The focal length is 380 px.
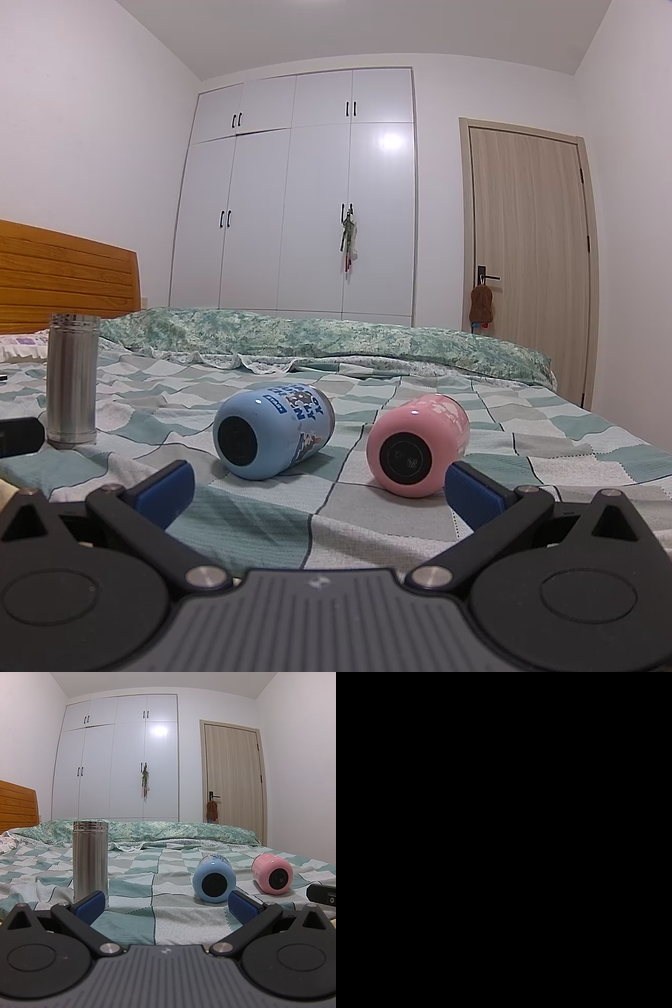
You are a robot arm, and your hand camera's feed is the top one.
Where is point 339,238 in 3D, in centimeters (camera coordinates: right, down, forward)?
(2.1, -62.5, 242.2)

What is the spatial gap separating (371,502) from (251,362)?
916mm

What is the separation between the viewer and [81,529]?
0.226 feet

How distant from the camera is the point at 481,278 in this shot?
7.346ft

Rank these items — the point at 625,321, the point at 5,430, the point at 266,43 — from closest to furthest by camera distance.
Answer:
the point at 5,430
the point at 625,321
the point at 266,43

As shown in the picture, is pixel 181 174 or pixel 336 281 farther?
pixel 181 174

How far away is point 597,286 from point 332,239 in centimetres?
177.1

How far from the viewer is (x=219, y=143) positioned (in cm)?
262.0

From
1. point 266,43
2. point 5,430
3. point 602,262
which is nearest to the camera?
point 5,430

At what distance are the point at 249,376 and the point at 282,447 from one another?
718 mm

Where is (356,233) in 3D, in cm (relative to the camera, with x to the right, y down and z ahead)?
(13.2, -65.8, 240.0)

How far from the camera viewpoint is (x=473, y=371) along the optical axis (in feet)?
3.560

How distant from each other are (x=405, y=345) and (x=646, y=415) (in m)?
1.445

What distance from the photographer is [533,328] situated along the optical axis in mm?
2166

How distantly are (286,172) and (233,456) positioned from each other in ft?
8.267

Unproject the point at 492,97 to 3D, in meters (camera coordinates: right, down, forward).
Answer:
(1.127, -1.727, 2.207)

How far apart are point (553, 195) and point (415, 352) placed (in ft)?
6.093

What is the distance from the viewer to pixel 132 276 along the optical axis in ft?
7.157

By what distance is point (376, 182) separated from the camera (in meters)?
2.375

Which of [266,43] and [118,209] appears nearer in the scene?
[118,209]

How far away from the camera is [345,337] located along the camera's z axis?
1.221 m

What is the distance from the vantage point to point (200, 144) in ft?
8.720
